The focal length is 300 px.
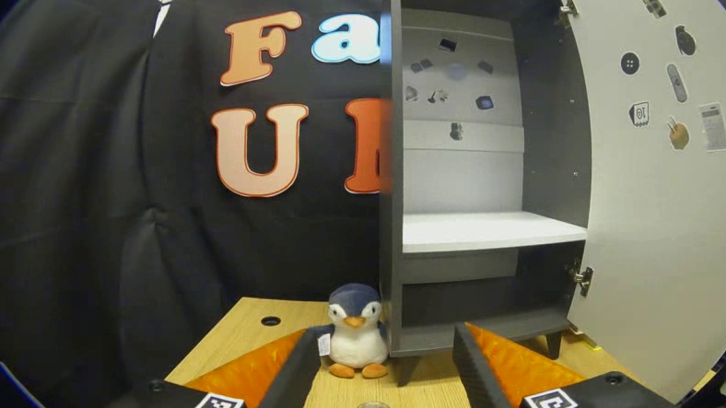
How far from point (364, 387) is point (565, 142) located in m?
0.685

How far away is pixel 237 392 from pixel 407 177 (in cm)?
62.9

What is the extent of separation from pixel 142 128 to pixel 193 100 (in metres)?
0.206

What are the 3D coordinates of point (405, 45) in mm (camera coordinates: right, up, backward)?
(102, 452, -636)

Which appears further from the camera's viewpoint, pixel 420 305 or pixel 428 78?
pixel 428 78

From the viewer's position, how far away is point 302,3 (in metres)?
0.790

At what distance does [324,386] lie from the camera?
0.471 m

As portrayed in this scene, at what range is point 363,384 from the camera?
47.8 centimetres

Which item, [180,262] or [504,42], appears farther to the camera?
[180,262]

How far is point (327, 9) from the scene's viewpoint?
2.624 feet

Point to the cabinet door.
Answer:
[677, 168]

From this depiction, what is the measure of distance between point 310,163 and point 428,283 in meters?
0.494

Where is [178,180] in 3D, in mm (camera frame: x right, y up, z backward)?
(-613, 86, -835)

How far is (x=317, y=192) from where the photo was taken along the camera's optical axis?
84.1 centimetres

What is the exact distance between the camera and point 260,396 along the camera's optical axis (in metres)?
0.083

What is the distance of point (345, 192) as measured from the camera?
837 mm

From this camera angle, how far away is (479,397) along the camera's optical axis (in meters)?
0.087

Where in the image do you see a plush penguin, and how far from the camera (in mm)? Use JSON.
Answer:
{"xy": [357, 332], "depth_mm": 493}

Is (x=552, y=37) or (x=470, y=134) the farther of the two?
(x=470, y=134)
